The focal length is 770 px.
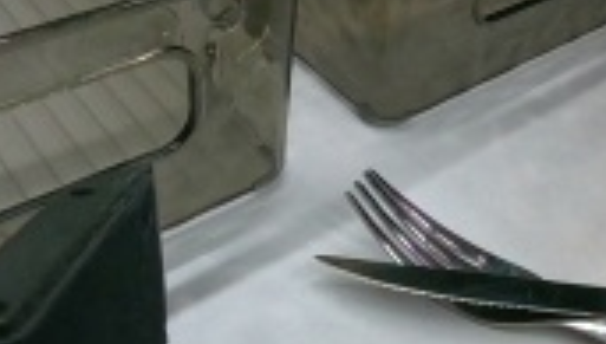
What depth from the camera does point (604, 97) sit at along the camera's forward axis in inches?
11.01

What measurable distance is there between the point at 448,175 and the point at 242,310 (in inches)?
3.23

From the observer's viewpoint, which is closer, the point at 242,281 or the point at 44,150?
the point at 242,281

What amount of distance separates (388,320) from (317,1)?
0.360 ft

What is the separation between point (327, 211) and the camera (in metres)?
0.230

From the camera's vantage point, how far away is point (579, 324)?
0.195m

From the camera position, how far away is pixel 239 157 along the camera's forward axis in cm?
21.7

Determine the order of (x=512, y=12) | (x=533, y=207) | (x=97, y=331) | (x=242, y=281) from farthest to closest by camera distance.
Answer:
(x=512, y=12) → (x=533, y=207) → (x=242, y=281) → (x=97, y=331)

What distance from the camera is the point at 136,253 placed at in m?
0.094

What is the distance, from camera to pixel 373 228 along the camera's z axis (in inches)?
8.57

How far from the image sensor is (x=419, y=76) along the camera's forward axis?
24.8cm

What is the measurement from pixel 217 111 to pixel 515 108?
0.399ft

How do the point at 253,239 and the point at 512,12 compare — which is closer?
the point at 253,239

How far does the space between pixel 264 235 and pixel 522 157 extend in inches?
3.64

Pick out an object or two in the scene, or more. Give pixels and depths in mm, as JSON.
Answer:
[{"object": "knife", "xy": [494, 292], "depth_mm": 199}, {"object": "fork", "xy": [423, 246], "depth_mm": 217}]

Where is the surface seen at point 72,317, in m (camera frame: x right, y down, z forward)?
(-0.022, 0.014, 0.076)

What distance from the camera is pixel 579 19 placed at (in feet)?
0.959

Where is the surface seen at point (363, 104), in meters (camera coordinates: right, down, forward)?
(0.021, -0.023, 0.257)
